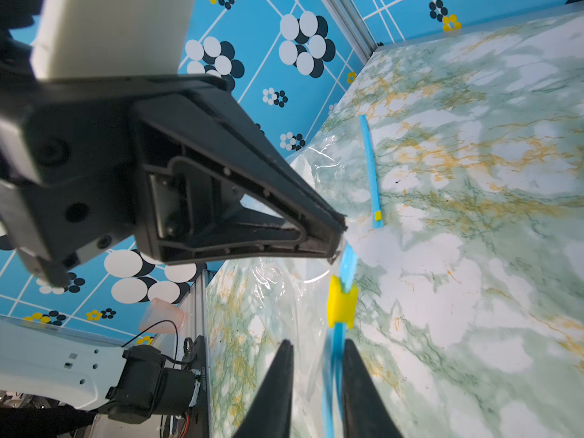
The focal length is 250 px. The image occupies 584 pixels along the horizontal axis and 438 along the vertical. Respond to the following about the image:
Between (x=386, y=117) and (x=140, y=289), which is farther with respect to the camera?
(x=140, y=289)

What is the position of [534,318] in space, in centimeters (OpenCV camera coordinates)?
(18.5, 7.2, 17.5)

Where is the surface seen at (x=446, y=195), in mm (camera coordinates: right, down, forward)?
(180, -26, 272)

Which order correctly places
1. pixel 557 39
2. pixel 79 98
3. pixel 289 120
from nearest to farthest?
pixel 79 98 < pixel 557 39 < pixel 289 120

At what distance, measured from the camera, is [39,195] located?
8.4cm

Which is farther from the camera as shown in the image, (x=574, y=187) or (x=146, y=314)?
(x=146, y=314)

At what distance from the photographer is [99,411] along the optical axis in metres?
0.361

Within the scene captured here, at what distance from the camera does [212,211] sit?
0.119 m

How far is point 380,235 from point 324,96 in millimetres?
442

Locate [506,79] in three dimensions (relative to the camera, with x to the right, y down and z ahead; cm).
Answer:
(26.8, -16.3, 28.3)

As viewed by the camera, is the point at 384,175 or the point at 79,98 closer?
the point at 79,98

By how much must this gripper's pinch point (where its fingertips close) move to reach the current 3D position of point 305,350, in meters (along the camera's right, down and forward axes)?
(0.011, 0.109, 0.222)

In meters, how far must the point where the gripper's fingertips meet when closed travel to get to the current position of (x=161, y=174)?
0.086

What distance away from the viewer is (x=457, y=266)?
23.0cm

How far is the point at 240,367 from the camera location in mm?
397

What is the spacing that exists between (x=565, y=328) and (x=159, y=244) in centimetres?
26.4

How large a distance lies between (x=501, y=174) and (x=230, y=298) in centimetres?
48.5

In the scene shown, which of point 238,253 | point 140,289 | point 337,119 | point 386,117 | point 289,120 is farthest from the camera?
point 140,289

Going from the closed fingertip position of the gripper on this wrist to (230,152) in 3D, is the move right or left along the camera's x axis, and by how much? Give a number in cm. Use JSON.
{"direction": "left", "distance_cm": 2.9}

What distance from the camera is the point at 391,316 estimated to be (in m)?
0.256

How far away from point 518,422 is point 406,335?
9.1cm

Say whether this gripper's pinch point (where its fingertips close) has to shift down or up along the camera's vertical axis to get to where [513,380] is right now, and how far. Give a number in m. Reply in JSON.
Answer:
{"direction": "down", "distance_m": 0.062}

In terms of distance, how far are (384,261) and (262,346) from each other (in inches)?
8.80

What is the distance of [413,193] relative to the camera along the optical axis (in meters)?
0.305

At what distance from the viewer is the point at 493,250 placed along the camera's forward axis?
0.214 m

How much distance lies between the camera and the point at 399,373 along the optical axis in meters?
0.226

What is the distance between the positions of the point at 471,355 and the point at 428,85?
0.366 m
